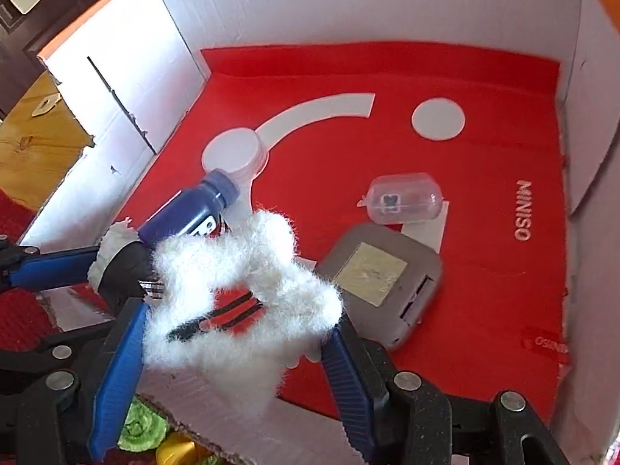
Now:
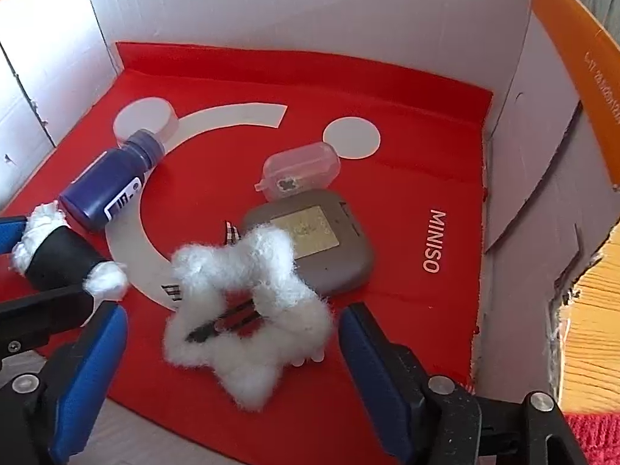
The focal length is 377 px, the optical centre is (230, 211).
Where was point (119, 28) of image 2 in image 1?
[201, 36]
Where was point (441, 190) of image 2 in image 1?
[525, 161]
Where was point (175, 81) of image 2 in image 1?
[263, 81]
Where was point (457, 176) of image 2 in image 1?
[537, 147]
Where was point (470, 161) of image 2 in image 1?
[547, 132]
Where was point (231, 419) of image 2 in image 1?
hidden
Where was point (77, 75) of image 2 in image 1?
[168, 84]
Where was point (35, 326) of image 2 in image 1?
moved
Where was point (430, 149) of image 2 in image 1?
[510, 123]
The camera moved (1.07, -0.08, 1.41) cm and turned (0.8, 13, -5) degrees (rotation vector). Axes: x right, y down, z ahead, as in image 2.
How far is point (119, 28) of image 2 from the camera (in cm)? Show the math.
In image 1: (201, 36)
Lens distortion: too large to triangulate
Depth ≈ 23.8 cm
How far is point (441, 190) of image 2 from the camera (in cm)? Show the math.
In image 1: (525, 161)
Lens distortion: too large to triangulate
Depth ≈ 16.4 cm
